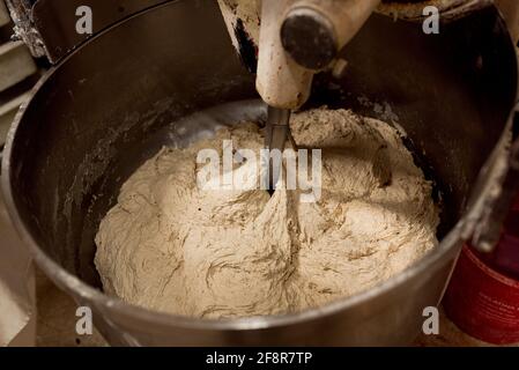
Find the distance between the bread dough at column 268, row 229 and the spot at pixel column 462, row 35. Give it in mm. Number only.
306

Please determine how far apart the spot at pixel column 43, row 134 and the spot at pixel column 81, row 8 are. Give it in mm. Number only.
155

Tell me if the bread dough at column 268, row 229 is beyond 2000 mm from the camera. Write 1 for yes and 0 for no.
0

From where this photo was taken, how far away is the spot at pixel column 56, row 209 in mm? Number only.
951

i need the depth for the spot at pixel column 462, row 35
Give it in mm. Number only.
895

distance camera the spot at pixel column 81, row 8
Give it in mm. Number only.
950

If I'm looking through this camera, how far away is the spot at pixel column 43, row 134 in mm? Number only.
922

